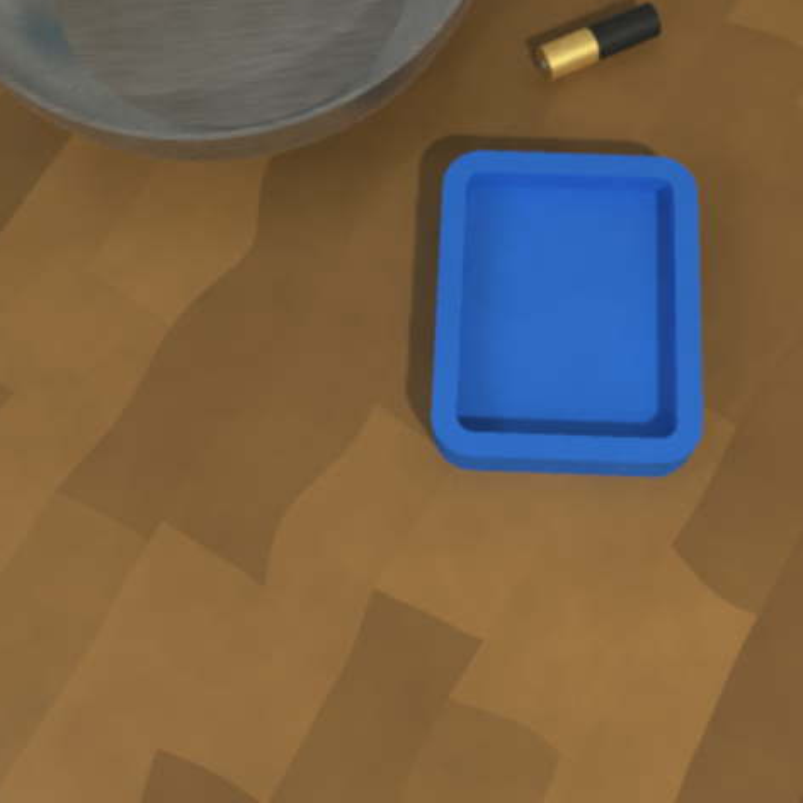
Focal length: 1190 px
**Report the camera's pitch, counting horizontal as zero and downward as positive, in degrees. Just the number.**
72

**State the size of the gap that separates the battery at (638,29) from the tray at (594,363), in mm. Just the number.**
42

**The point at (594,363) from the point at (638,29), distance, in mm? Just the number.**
143

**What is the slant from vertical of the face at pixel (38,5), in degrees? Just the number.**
58

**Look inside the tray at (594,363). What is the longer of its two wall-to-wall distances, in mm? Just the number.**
103

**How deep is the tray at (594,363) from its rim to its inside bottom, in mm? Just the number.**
11

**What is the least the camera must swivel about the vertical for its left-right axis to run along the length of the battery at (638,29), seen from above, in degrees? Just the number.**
24

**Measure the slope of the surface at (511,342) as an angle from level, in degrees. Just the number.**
0

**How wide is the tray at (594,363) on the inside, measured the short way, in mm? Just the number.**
78

